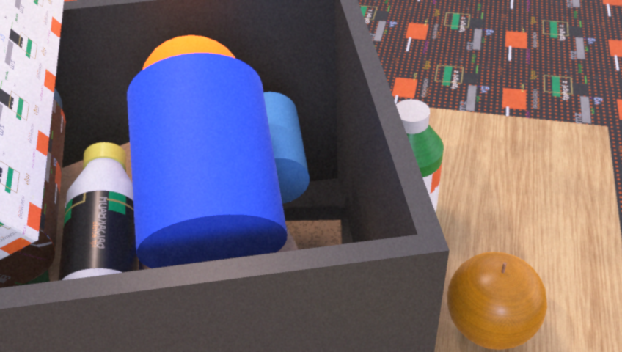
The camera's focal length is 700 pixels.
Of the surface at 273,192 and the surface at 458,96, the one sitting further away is the surface at 458,96.
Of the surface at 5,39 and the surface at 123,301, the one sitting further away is the surface at 5,39.
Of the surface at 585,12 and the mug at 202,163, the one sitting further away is the surface at 585,12.
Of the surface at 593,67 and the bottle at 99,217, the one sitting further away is the surface at 593,67.
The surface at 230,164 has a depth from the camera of 390 millimetres.
